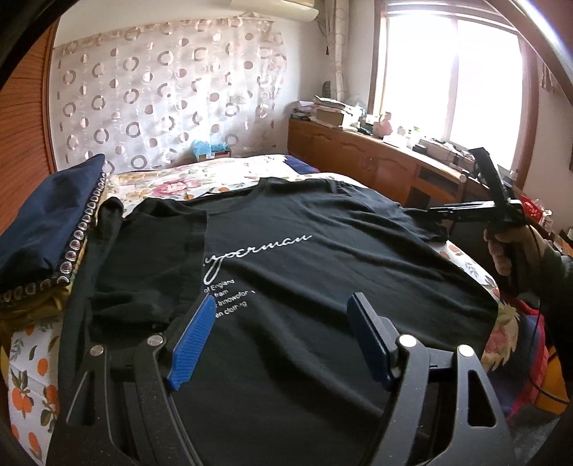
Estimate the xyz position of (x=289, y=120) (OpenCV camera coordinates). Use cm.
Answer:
(9.1, -124.3, 202.8)

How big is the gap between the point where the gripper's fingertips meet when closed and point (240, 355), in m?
0.061

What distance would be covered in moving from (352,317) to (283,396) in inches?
3.08

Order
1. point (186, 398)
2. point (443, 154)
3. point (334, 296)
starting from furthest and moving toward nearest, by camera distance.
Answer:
point (443, 154)
point (334, 296)
point (186, 398)

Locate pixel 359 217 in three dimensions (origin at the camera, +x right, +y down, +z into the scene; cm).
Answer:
(12.4, -4.1, 33.4)

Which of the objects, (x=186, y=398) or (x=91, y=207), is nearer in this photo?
(x=186, y=398)

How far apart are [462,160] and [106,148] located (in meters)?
2.722

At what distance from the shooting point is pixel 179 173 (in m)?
1.153

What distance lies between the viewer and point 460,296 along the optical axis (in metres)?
0.202

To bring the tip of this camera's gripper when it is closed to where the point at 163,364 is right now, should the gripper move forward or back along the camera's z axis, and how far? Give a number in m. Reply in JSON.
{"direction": "back", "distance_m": 0.067}

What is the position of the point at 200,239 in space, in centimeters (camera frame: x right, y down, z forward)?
(-9.7, -0.4, 25.5)

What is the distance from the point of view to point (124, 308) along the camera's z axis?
0.151 m

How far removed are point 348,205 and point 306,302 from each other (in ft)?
0.734

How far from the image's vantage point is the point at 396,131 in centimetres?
137.0

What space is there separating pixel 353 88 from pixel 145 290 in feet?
7.368

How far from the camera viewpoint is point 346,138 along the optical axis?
59.46 inches

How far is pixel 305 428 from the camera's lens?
105 mm

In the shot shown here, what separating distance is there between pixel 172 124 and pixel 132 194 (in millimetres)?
987

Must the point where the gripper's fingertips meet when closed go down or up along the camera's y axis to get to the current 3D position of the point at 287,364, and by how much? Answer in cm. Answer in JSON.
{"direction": "down", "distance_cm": 5.4}

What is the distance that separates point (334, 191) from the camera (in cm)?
41.3

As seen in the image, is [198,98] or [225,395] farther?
[198,98]

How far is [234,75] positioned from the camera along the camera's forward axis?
1509 mm

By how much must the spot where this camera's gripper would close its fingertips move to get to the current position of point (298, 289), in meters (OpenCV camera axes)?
(0.017, 0.009, 0.076)

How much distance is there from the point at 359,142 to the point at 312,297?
155.6 centimetres

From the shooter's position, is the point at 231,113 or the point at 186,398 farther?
the point at 231,113

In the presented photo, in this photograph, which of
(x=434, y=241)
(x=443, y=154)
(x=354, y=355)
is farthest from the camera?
(x=443, y=154)

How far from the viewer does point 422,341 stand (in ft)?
0.521
